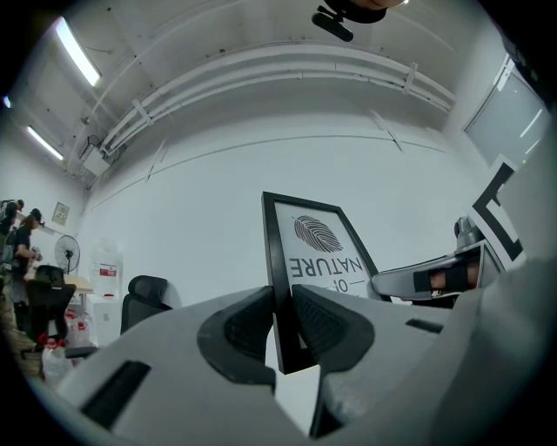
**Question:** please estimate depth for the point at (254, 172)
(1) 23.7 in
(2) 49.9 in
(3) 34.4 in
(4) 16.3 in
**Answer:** (3) 34.4 in

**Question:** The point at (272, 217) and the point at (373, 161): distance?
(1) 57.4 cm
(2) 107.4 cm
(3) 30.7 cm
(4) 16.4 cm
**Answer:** (2) 107.4 cm

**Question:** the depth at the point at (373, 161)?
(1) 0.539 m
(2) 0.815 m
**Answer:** (2) 0.815 m

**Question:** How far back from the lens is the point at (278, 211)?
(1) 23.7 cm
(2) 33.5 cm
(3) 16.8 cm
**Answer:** (3) 16.8 cm

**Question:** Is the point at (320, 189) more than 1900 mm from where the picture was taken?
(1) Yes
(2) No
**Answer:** (2) No

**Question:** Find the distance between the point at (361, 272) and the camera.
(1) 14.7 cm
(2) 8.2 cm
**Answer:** (1) 14.7 cm

